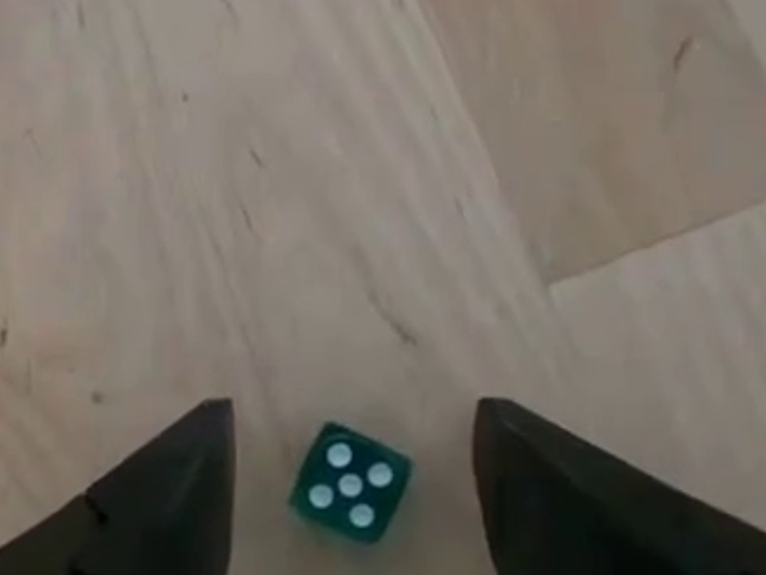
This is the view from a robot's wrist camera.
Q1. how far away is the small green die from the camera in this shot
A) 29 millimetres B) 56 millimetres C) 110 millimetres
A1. C

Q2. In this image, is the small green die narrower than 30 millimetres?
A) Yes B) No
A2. A

